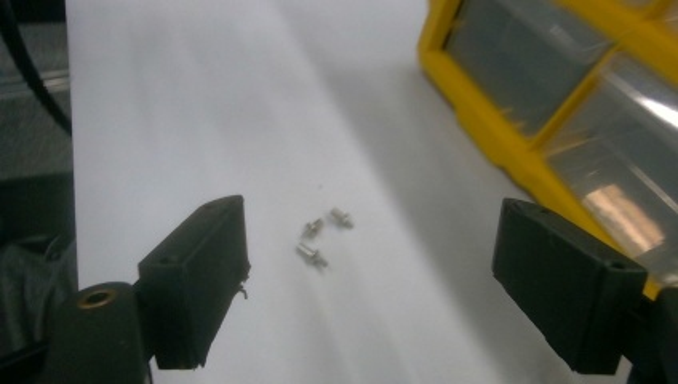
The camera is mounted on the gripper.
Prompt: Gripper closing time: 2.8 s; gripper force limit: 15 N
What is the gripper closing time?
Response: 2.8 s

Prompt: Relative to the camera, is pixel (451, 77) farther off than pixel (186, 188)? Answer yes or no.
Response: Yes.

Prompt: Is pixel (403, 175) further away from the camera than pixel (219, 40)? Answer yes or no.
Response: No.

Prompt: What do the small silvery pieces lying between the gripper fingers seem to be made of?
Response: They seem to be made of metal.

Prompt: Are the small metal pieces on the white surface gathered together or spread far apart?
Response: Gathered together

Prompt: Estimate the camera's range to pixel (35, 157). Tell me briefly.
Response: Depth: 896mm.

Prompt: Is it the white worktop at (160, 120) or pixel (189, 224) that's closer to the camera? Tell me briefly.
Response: Pixel (189, 224), I think.

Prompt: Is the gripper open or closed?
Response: Open

